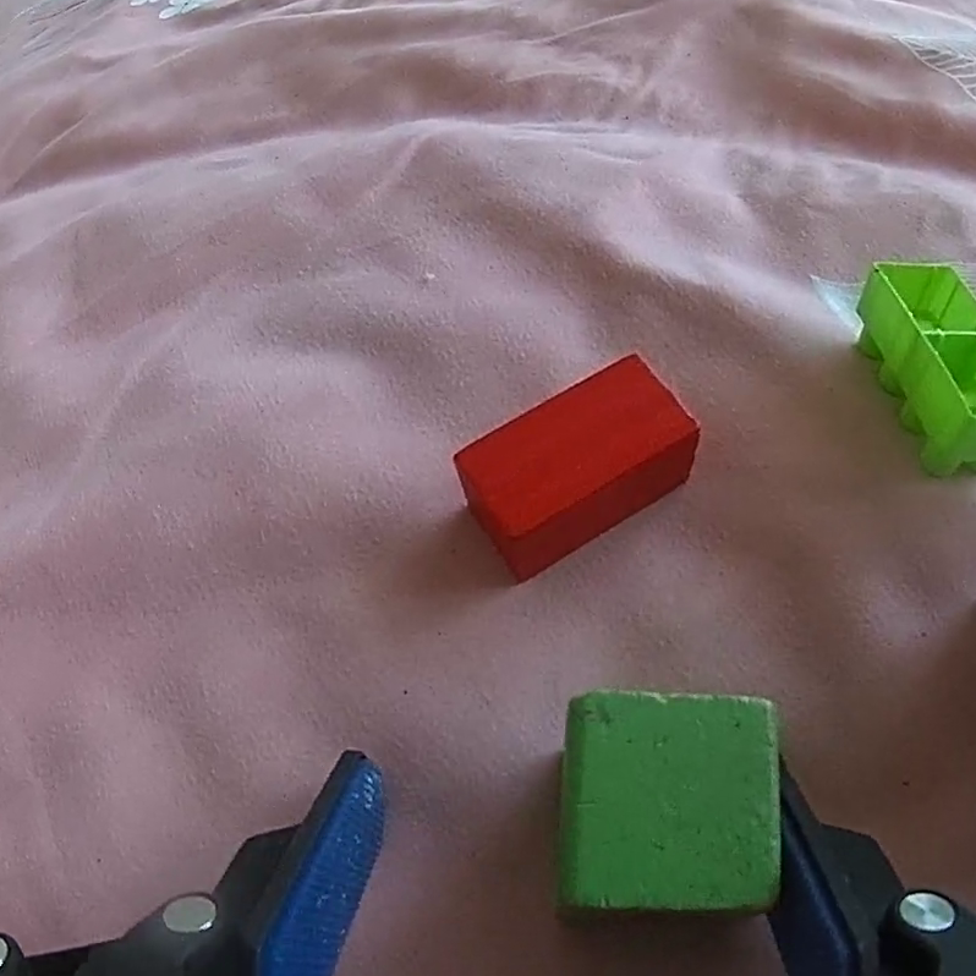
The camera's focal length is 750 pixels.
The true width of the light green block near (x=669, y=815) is 2.8 cm.
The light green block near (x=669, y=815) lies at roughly 9.2 cm from the camera.
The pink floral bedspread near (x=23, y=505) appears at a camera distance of 13.9 cm.
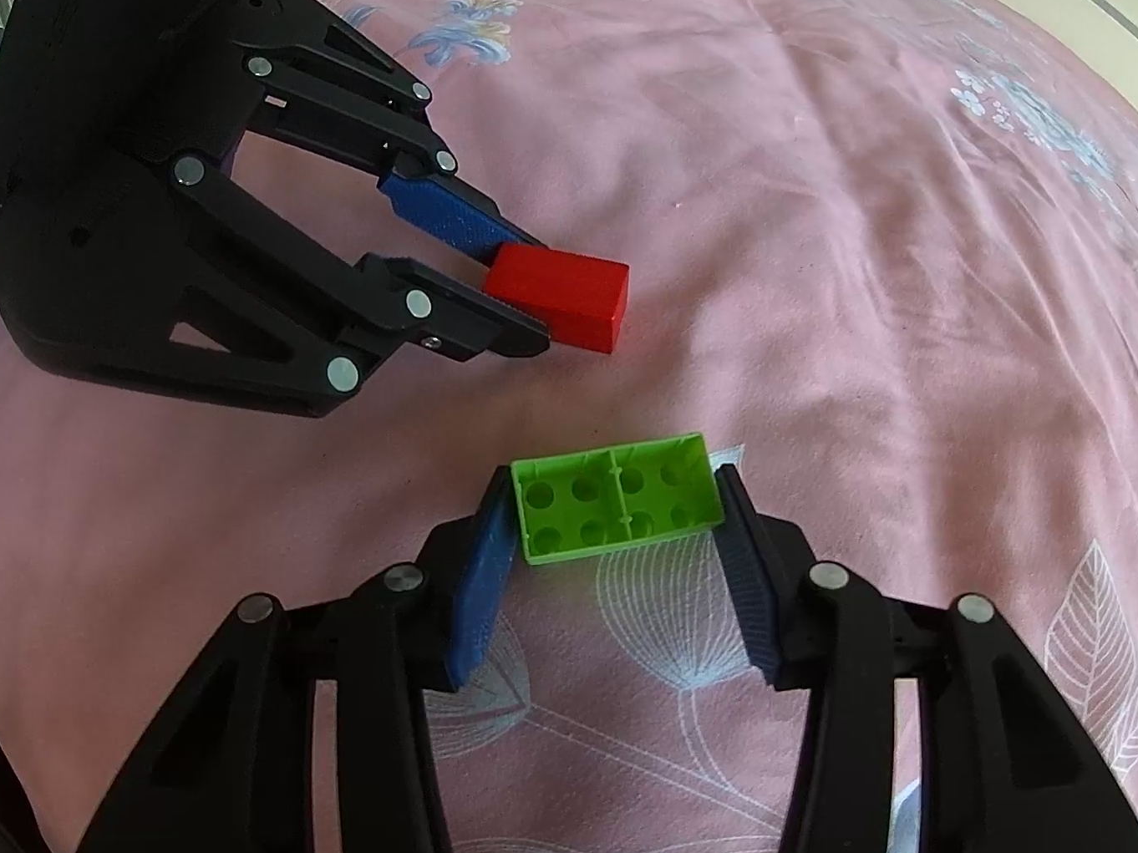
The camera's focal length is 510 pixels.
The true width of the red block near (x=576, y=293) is 2.3 cm.
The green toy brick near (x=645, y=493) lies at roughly 10.8 cm from the camera.
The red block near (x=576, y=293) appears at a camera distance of 14.1 cm.
